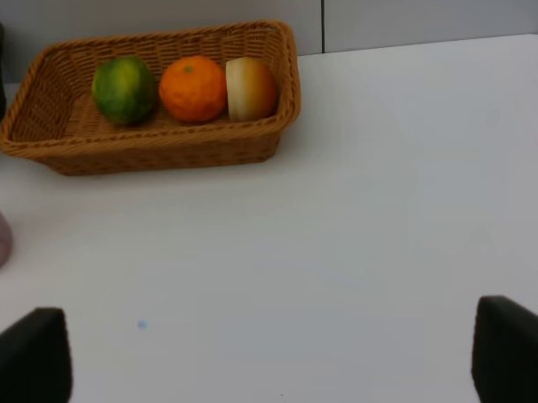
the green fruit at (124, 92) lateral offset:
12.1 centimetres left.
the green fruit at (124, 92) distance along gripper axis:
39.6 centimetres.
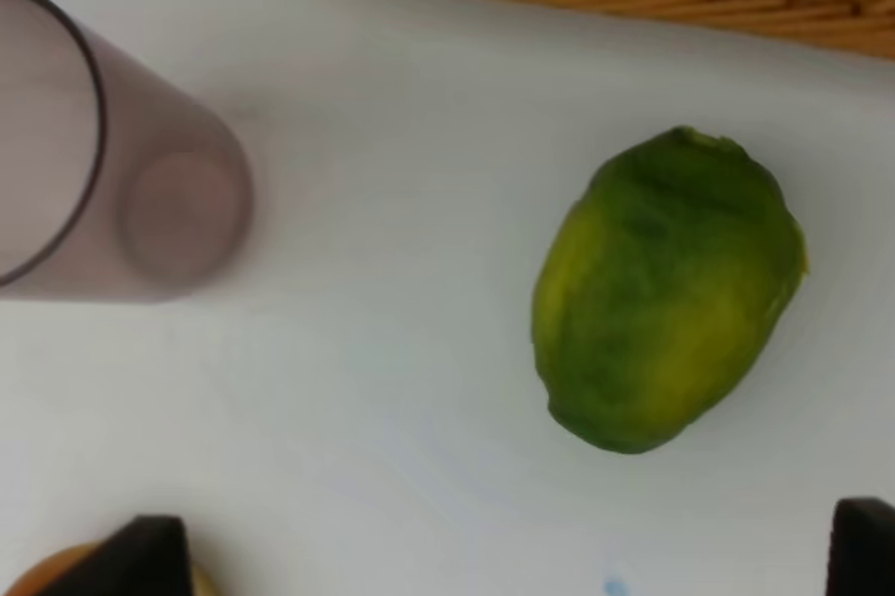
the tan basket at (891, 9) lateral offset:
9.7 centimetres right.
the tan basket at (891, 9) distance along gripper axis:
13.5 centimetres.
